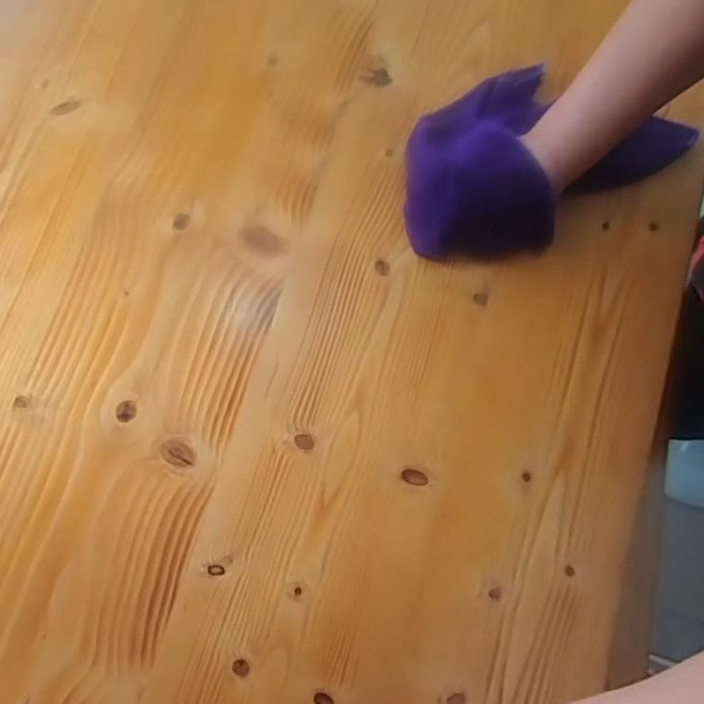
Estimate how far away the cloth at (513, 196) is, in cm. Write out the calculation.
Opposite edges: (418, 256), (653, 116)
True size ≈ 23.3 cm
Apparent size = sqrt((653 - 418)^2 + (256 - 116)^2) = 274 px
Focal length ≈ 570 px
Depth = focal length * true size / apparent size = 570 * 23.3 / 274 = 48.5 cm
